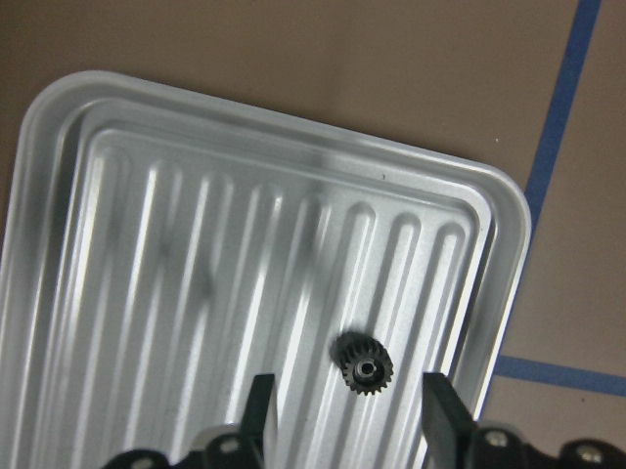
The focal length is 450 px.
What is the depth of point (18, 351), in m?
0.182
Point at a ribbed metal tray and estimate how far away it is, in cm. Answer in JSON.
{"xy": [197, 238], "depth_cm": 18.5}
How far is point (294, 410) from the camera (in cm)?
20.2
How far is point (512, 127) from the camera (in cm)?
19.4
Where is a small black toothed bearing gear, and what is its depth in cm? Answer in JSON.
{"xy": [362, 357], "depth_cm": 18.8}
